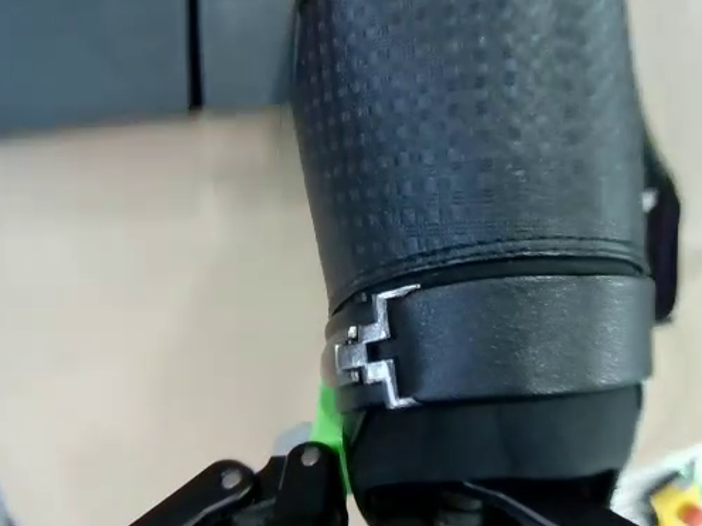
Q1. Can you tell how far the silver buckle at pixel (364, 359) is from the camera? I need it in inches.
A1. It's roughly 3.9 in from the lens.

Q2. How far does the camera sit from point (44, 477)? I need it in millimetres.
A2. It's 383 mm away.

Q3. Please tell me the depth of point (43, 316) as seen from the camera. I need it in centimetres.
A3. That's 37.3 cm.

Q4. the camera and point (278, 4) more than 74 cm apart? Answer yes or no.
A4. no

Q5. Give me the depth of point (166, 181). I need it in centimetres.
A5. It's roughly 37.9 cm from the lens.

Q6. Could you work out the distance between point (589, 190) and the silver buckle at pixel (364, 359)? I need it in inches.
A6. approx 2.1 in

